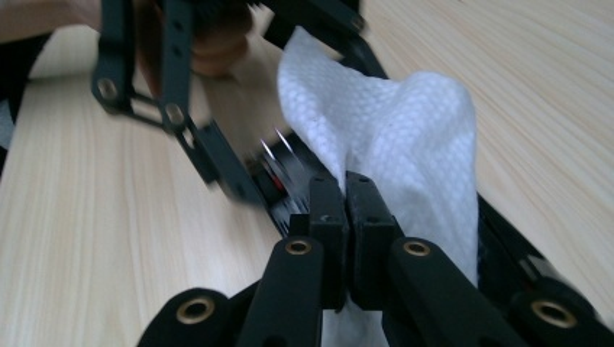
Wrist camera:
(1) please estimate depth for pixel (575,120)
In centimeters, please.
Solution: 16.4 centimeters
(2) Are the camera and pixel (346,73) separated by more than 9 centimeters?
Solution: yes
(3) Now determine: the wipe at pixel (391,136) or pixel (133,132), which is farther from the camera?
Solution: pixel (133,132)
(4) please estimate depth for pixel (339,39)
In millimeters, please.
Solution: 149 millimeters
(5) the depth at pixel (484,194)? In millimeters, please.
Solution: 148 millimeters
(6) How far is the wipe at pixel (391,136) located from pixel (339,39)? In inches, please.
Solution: 3.0 inches
